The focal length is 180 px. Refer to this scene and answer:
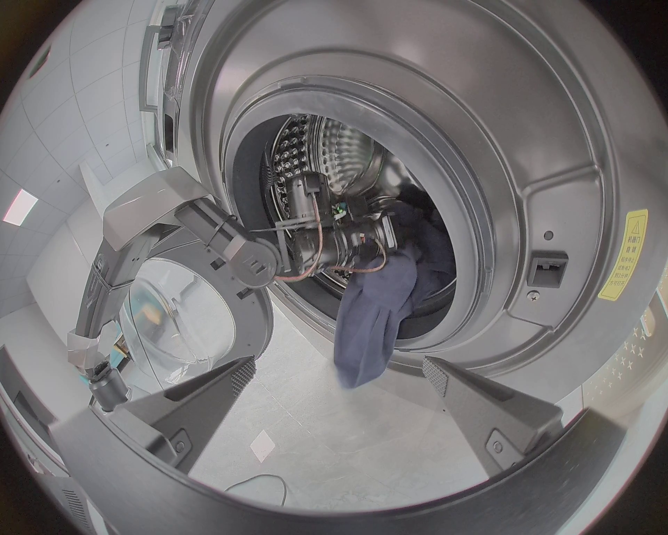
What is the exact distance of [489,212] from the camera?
0.227ft

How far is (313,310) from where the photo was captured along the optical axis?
0.331 metres

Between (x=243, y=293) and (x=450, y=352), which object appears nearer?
(x=450, y=352)

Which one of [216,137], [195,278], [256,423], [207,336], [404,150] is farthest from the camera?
[256,423]

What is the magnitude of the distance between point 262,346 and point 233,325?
0.087 metres

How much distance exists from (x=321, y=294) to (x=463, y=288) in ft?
0.877

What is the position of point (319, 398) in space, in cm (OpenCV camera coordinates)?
(-5.0, 43.2, 50.9)

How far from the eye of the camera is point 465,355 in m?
0.147

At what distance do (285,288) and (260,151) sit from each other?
235mm

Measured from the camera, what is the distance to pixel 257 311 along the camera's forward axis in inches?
13.74

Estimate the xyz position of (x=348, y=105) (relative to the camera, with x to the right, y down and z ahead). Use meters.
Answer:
(0.007, -0.081, 0.072)

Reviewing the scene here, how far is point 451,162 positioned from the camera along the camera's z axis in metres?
0.067

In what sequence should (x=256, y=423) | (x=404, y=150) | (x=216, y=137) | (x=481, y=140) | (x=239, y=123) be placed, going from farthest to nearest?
(x=256, y=423) > (x=216, y=137) > (x=239, y=123) > (x=404, y=150) > (x=481, y=140)

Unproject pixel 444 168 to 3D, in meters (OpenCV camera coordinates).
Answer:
(0.051, -0.045, 0.070)

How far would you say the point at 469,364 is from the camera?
154 mm

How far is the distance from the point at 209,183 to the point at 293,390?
67.4 cm

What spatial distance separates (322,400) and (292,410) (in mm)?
118

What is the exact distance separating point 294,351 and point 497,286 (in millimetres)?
781

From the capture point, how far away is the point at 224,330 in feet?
1.160

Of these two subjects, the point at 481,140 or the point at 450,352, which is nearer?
the point at 481,140

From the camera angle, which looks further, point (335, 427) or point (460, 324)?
point (335, 427)

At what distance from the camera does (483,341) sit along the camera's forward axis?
0.122 meters

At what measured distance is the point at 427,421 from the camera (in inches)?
12.84
